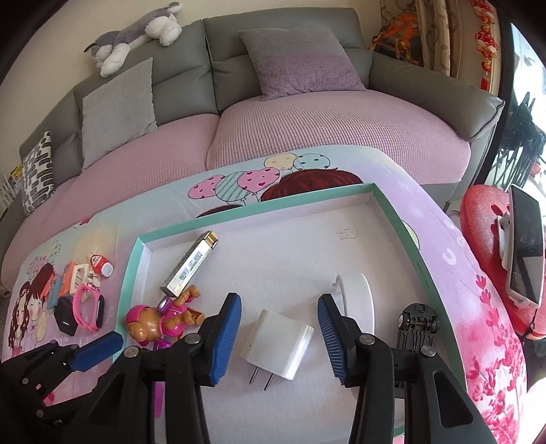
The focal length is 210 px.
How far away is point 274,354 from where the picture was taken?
0.12 metres

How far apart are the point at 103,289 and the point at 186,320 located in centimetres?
17.4

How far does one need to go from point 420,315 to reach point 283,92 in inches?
28.94

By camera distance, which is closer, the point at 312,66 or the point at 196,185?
the point at 196,185

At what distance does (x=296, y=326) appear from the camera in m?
0.14

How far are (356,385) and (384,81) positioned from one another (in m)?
1.04

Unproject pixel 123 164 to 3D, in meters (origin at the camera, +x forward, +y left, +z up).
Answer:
(0.508, 0.442, 0.183)

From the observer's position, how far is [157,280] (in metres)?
0.21

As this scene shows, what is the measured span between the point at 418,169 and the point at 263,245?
48.7 centimetres

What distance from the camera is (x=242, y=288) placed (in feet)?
0.63

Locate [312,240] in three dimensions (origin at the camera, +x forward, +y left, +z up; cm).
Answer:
(21.4, -4.0, -1.8)

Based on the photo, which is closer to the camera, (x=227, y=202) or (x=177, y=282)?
(x=177, y=282)

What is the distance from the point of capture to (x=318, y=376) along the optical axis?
0.13 metres

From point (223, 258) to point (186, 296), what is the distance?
0.190ft

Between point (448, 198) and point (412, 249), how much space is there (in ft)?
2.20

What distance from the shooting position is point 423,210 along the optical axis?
0.726 ft

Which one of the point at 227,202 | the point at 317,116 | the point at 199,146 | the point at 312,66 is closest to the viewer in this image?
the point at 227,202

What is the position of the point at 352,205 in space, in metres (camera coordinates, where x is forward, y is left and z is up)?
(0.232, -0.091, 0.020)

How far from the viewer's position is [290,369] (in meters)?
0.12

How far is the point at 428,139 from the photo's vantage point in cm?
43.0

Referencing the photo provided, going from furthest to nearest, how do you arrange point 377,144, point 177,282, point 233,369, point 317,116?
point 317,116 > point 377,144 > point 177,282 > point 233,369

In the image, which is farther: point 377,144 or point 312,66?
point 312,66

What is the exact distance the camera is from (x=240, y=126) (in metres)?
0.49
